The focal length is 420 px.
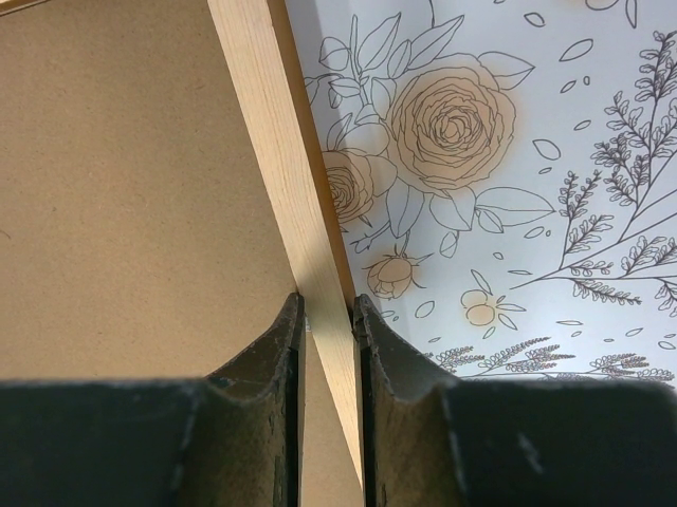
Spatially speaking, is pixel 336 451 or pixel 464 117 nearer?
pixel 464 117

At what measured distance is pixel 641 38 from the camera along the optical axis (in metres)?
0.112

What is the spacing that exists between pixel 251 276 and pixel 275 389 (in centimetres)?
8.7

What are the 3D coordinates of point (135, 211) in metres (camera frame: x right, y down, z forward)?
(-0.076, -0.016, 0.156)

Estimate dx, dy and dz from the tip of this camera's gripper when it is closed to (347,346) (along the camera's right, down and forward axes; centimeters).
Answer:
(0.6, 1.6, 0.2)

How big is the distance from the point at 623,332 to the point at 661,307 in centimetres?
1.5

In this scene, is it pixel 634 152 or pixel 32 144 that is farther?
pixel 32 144

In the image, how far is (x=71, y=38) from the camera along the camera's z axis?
0.425 feet

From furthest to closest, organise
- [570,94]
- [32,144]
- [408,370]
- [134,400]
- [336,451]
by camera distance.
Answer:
[336,451]
[32,144]
[570,94]
[408,370]
[134,400]

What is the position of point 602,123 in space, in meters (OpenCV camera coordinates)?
(0.080, -0.040, 0.123)

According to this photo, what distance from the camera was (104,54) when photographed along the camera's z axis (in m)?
0.131

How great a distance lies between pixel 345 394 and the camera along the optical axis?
0.163 meters

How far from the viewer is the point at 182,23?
123 mm

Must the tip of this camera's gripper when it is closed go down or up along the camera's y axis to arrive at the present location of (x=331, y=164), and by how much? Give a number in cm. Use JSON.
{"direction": "up", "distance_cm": 4.8}

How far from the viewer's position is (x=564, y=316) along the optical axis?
0.510 feet

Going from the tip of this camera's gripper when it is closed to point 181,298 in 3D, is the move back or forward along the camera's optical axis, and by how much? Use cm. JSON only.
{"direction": "forward", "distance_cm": 2.3}

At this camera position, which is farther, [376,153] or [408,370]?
[376,153]

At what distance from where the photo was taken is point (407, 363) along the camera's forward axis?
0.281ft

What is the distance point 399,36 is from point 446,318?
3.98 inches

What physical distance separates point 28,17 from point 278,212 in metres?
0.099

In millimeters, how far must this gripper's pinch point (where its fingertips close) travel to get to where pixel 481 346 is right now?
66

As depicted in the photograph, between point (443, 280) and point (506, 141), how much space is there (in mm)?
53

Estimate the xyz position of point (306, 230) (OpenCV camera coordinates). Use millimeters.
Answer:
(-10, -8, 134)

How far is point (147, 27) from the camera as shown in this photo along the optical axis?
125mm

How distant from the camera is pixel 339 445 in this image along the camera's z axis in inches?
7.88

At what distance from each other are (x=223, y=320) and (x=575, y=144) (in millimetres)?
145

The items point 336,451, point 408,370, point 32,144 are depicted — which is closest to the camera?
point 408,370
